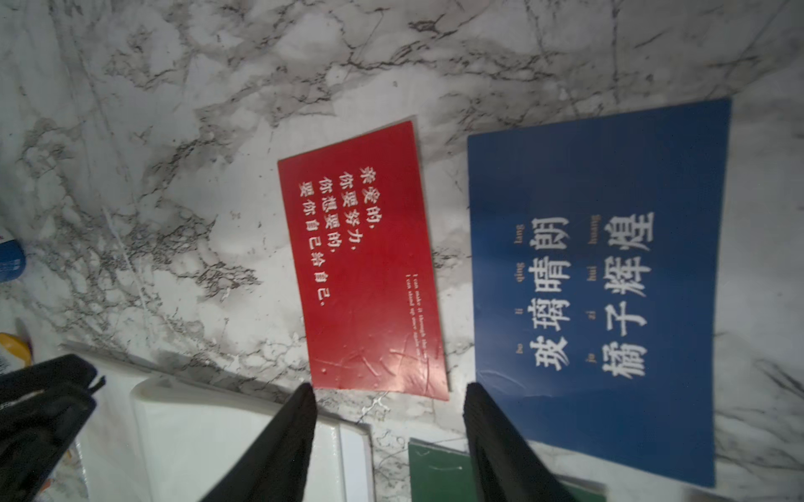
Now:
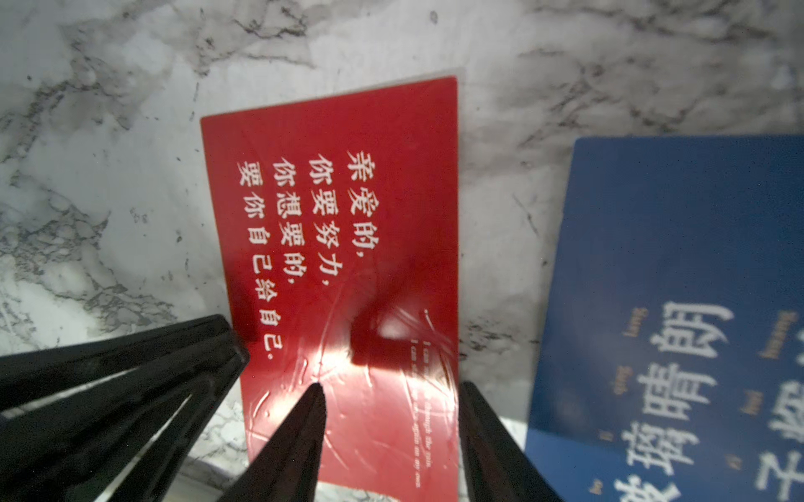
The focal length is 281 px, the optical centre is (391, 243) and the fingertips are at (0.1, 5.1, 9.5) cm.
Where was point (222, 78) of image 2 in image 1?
[285, 127]
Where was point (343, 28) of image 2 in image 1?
[349, 94]
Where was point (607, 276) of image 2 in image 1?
[500, 209]
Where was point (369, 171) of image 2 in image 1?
[373, 177]
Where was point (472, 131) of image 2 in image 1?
[421, 139]
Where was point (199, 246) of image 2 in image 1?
[272, 229]
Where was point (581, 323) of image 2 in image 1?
[492, 240]
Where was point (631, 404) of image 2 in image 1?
[528, 287]
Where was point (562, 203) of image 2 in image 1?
[471, 172]
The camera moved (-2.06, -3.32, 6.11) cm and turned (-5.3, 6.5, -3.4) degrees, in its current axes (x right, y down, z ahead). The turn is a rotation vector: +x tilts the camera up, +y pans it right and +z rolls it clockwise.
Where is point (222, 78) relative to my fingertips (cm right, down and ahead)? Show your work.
Match in image 1: (285, 127)
Lens distortion: small
Corrected for the turn = (285, 127) rotated by (5.3, -6.5, 3.4) degrees = (249, 80)
Parallax in x = 249 - 222 = 27 px
Pixels from centre = 249 - 391 = -142 px
Depth = (focal length * move right - pixels from centre * move ahead) / parallax = (281 * (-2.06) - (-142) * 6.11) / 27 = (-578.86 - (-867.62)) / 27 = 288.76 / 27 = 10.7 cm
Right of the camera ≈ -6.4 cm
Down from the camera ≈ -5.9 cm
From the fingertips = (right, down, depth) - fingertips = (-6.4, -5.9, 10.7) - (0.1, 5.1, 9.5) = (-6.5, -11.0, 1.2) cm
Between the fingers? no
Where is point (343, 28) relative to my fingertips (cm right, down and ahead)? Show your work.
Match in image 1: (349, 94)
Lens distortion: small, but non-square pixels can throw off triangulation
Depth by eye ≈ 8.4 cm
Right of the camera ≈ -1.4 cm
Down from the camera ≈ -6.0 cm
From the fingertips = (right, down, depth) - fingertips = (-1.4, -6.0, 8.4) - (0.1, 5.1, 9.5) = (-1.5, -11.1, -1.1) cm
Between the fingers? no
